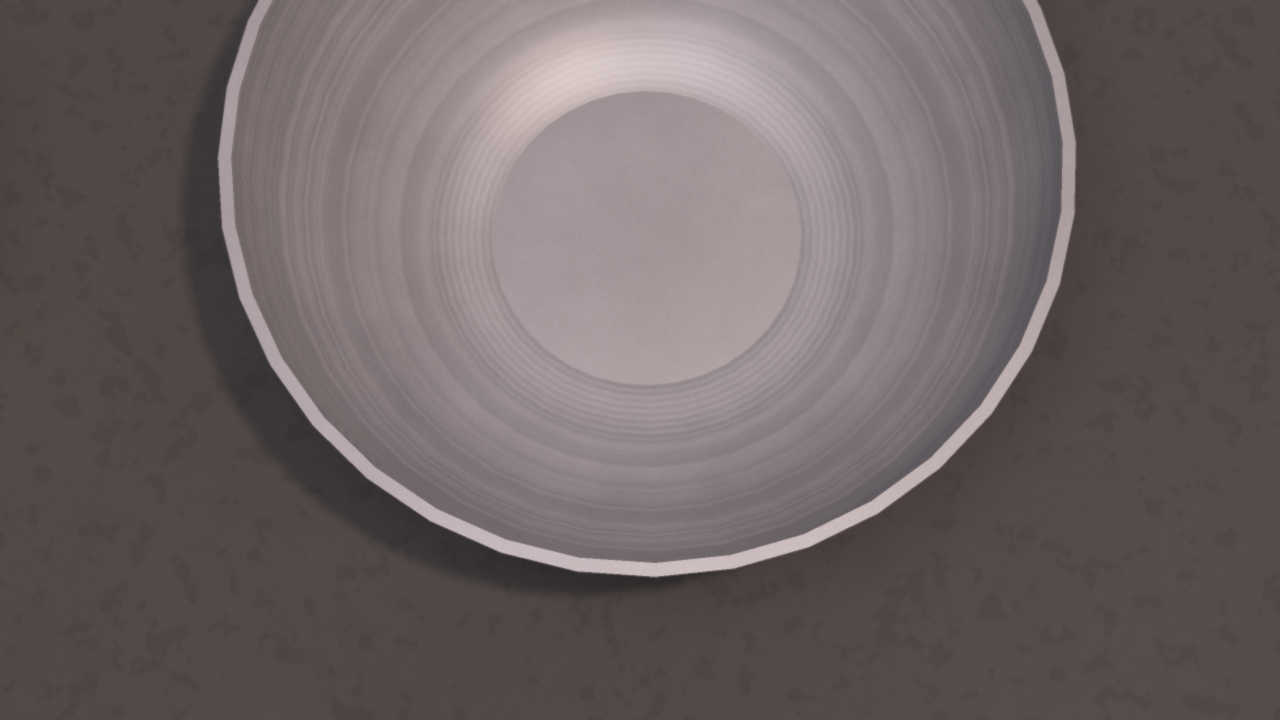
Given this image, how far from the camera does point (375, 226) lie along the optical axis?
541mm

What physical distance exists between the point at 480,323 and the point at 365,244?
0.117ft

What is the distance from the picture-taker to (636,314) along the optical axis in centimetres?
54.9

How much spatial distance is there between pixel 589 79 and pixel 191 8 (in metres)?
0.110

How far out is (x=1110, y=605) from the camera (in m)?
0.534

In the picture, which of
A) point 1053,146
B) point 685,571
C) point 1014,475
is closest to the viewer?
point 685,571

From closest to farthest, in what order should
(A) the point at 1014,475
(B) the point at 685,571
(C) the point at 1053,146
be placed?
(B) the point at 685,571, (C) the point at 1053,146, (A) the point at 1014,475

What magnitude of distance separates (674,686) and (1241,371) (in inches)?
6.57

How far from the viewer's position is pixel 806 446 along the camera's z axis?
1.720 ft

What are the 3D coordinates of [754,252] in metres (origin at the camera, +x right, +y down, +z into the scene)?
(0.030, -0.028, 0.553)

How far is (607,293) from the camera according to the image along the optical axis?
55.0cm

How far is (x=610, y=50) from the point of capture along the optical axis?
56.4 cm

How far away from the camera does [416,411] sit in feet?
1.710

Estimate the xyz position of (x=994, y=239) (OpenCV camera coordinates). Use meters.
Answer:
(0.086, -0.029, 0.519)

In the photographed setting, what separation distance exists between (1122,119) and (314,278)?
217 millimetres

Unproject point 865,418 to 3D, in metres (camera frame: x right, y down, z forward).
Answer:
(0.055, 0.014, 0.522)

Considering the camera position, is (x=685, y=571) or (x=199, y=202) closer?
(x=685, y=571)

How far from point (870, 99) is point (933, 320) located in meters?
0.064

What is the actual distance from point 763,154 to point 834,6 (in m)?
0.042

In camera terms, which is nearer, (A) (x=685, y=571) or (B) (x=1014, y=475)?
(A) (x=685, y=571)

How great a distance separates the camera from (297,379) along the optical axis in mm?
479

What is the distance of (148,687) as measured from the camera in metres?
0.529
